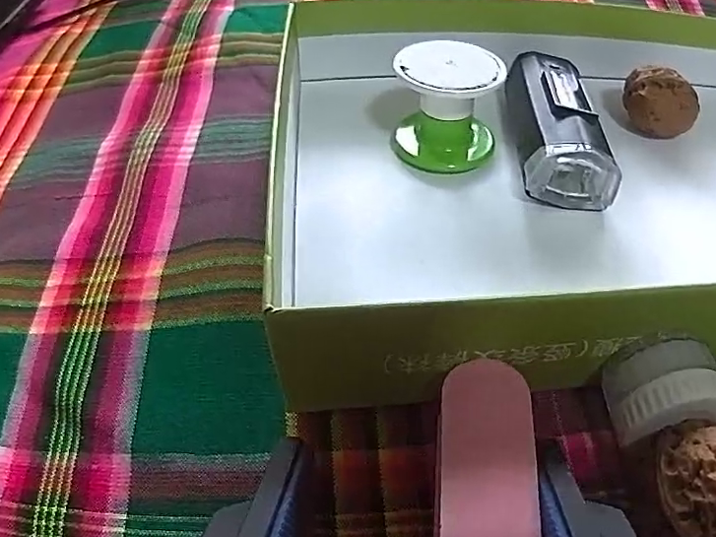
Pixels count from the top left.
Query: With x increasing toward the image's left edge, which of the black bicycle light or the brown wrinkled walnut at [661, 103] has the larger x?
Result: the black bicycle light
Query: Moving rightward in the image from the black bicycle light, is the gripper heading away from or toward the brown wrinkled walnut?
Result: toward
